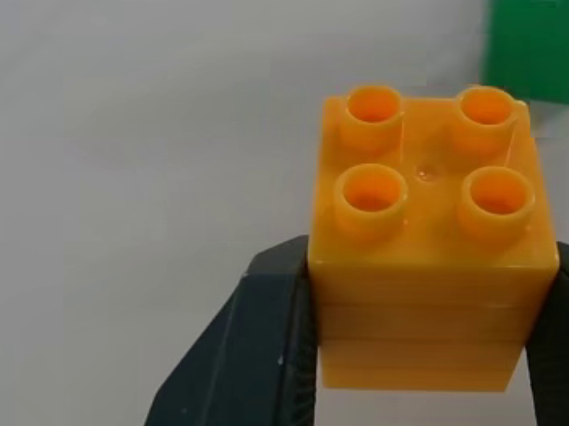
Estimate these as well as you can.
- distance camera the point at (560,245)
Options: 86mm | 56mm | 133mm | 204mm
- 86mm
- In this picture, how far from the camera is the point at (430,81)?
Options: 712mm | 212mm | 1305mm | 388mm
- 212mm
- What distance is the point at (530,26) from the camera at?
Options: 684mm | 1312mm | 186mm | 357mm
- 186mm
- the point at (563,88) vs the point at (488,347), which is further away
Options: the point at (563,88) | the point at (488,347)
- the point at (563,88)
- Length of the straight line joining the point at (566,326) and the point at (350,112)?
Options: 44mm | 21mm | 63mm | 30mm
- 44mm
